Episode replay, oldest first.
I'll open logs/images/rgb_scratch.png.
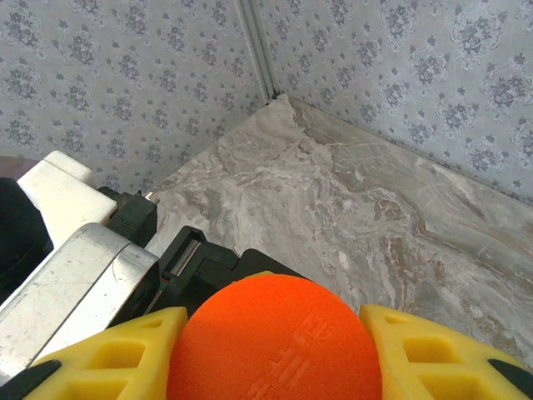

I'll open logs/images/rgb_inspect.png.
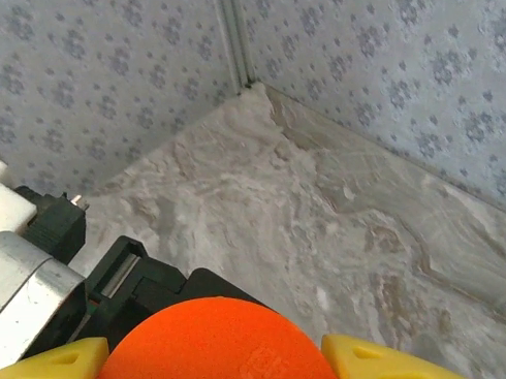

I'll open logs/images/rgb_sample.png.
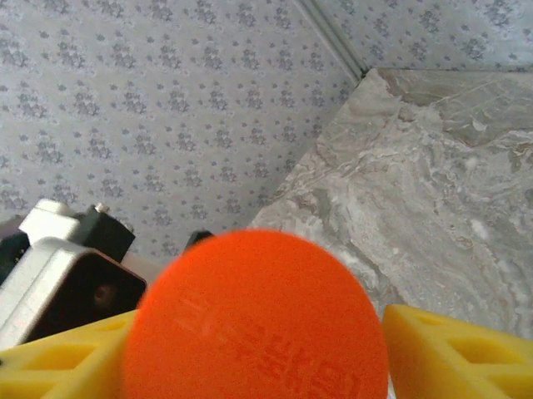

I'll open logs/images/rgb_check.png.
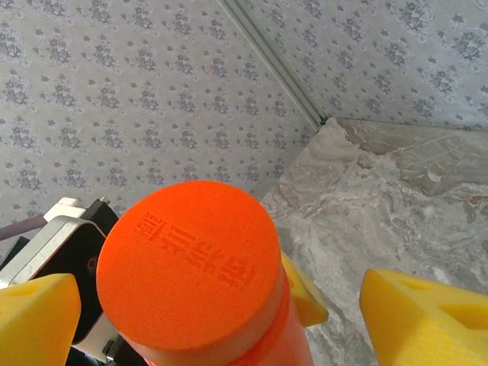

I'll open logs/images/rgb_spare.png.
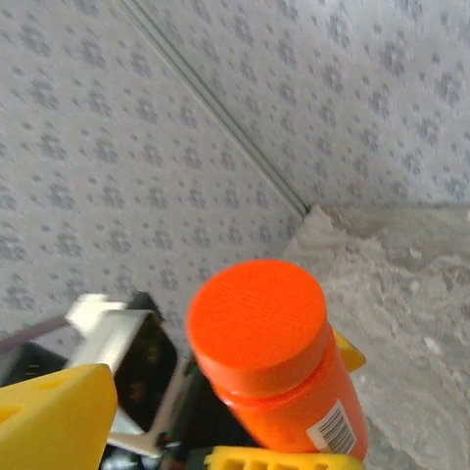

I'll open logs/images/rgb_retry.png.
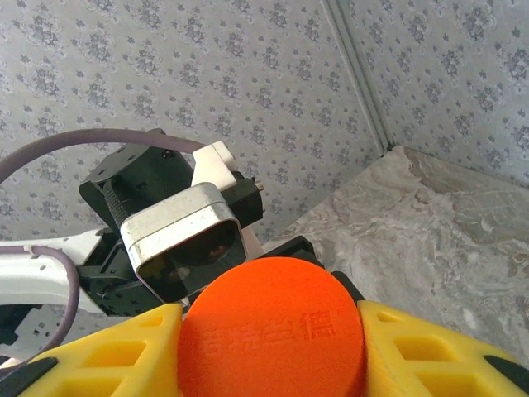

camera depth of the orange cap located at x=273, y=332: 7.7cm
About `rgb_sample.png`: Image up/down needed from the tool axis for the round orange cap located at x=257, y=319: up
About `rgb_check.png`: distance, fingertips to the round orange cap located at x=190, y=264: 1.6cm
